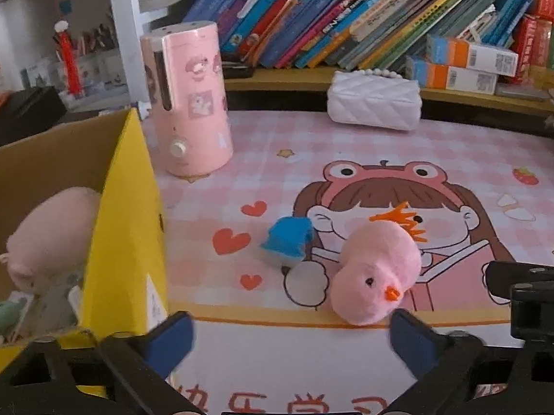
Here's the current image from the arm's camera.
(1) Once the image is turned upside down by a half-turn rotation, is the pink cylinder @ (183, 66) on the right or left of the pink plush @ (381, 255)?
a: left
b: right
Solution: b
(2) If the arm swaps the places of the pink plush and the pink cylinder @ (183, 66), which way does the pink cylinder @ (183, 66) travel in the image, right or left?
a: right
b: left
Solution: a
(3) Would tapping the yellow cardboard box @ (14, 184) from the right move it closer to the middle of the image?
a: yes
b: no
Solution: b
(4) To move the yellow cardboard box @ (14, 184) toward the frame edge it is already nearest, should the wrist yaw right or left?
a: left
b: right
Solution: b
